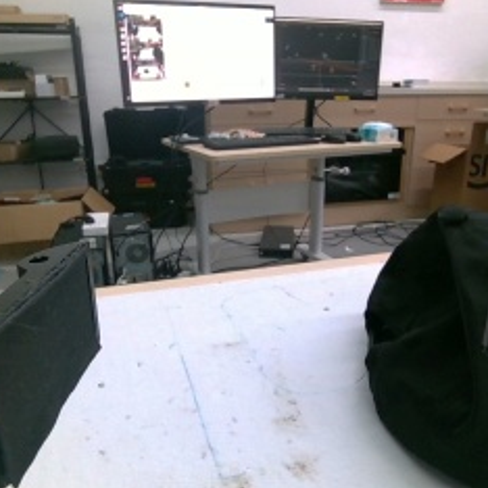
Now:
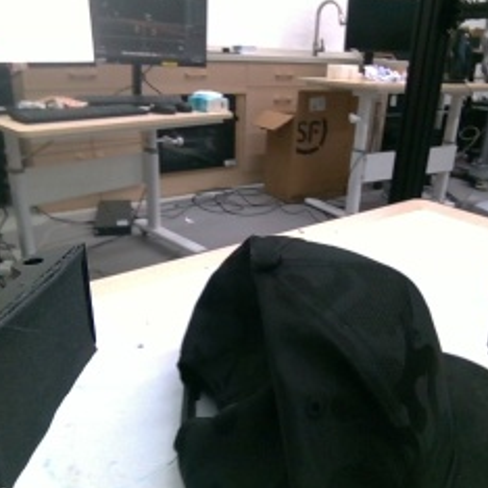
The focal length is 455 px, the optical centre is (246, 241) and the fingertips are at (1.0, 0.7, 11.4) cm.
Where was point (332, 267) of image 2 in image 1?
out of view
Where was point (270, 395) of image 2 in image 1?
[454, 317]
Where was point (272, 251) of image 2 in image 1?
[460, 210]
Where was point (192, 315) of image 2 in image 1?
[377, 280]
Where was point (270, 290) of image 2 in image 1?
[456, 237]
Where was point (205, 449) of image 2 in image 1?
[394, 359]
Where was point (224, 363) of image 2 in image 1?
[405, 316]
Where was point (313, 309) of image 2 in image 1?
out of view
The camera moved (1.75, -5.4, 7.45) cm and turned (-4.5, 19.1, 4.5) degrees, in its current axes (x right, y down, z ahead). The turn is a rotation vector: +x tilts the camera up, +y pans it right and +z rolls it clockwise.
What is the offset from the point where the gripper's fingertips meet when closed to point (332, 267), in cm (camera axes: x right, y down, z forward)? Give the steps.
In image 1: out of view, so can't triangulate
Depth by eye ≈ 23.3 cm
Right of the camera = (x − centre x) × depth ÷ focal length = (332 − 246) × 23.3 ÷ 455 = 4.4 cm
Down from the camera = (y − centre y) × depth ÷ focal length = (267 − 241) × 23.3 ÷ 455 = 1.3 cm
Offset = (right, down, depth) − fingertips = (4.4, 1.3, 23.3) − (1.0, 0.7, 11.4) = (3.4, 0.6, 11.9) cm
Would the fingertips close on that exact spot? no
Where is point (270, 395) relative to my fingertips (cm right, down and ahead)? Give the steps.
In image 1: (454, 317)
Lens distortion: small
Corrected for the turn = (454, 317) rotated by (4.5, -19.1, -4.5) degrees = (292, 266)
Parallax in y = 266 − 395 = -129 px
Pixels from centre = 266 − 241 = 25 px
Depth = (focal length × move down − pixels from centre × move ahead) ÷ parallax = (455 × (-5.4) − 25 × 7.45) ÷ (-129) = (-2457 − 186.25) ÷ (-129) = -2643.25 ÷ (-129) = 20.5 cm
Right of the camera = (x − centre x) × depth ÷ focal length = (270 − 246) × 20.5 ÷ 455 = 1.1 cm
Down from the camera = (y − centre y) × depth ÷ focal length = (395 − 241) × 20.5 ÷ 455 = 6.9 cm
Offset = (right, down, depth) − fingertips = (1.1, 6.9, 20.5) − (1.0, 0.7, 11.4) = (0.1, 6.2, 9.1) cm
Would the fingertips close on that exact spot? no
